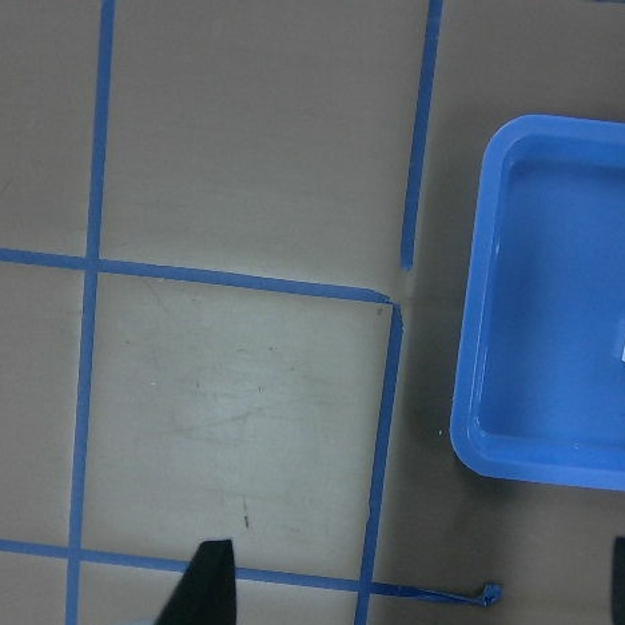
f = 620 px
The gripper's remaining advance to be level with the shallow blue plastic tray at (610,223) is 32.4 centimeters.
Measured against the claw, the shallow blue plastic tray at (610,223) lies right.
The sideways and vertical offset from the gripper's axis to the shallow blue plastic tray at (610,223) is 16.5 centimeters right and 10.0 centimeters up.
